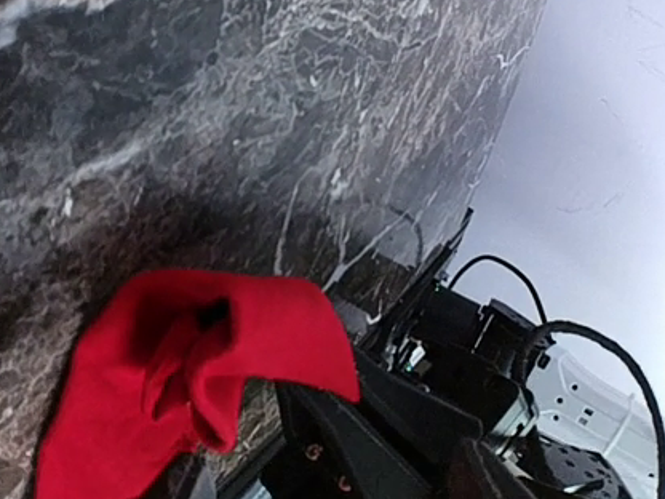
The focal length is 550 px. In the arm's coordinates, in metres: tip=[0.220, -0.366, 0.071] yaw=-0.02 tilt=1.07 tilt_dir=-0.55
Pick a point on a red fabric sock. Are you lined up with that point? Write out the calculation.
Red fabric sock: at (159, 376)
Where the gripper would land if it went straight down: (195, 383)
Gap right in the image ≈ -0.002 m
Gap up in the image ≈ -0.011 m
Image right, in the arm's axes = (cos(yaw), sin(yaw)) = (cos(-0.02), sin(-0.02)) = (1.000, -0.020)
Image up, in the arm's axes = (-sin(yaw), cos(yaw)) = (0.020, 1.000)
Move = gap right × image right + gap up × image up = -0.002 × (1.000, -0.020) + (-0.011) × (0.020, 1.000) = (-0.002, -0.011) m
Target = tip + move = (0.220, -0.366) + (-0.002, -0.011) = (0.218, -0.377) m
Distance to move = √((-0.002)² + (-0.011)²) = 0.011 m
Lined up (within 0.02 m)? 0.011 < 0.02, so yes
